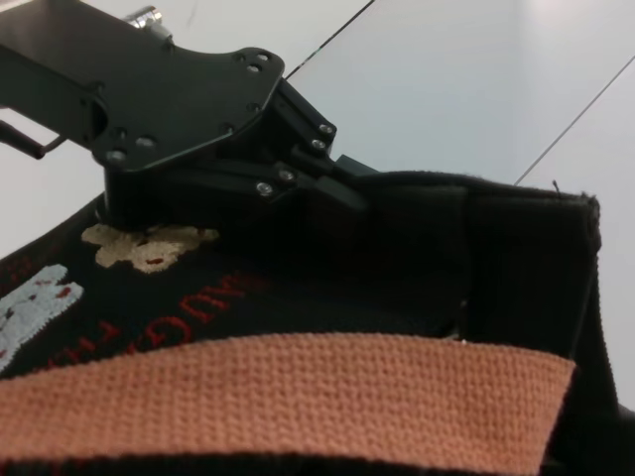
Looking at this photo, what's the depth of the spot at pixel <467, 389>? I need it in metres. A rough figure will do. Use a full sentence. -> The camera is separated from the spot at pixel <467, 389> by 0.12 m.
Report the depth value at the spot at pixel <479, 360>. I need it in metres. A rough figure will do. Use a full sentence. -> The distance between the lens and the spot at pixel <479, 360> is 0.12 m.
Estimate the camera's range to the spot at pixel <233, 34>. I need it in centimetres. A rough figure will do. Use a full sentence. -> The range from the camera to the spot at pixel <233, 34> is 74 cm.
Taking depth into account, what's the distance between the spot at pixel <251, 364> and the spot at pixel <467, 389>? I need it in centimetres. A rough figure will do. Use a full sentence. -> The real-world distance between the spot at pixel <251, 364> and the spot at pixel <467, 389> is approximately 4 cm.
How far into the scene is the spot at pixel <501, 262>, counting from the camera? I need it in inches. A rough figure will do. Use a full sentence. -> The spot at pixel <501, 262> lies at roughly 6 in from the camera.
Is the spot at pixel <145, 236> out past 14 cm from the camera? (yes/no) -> yes
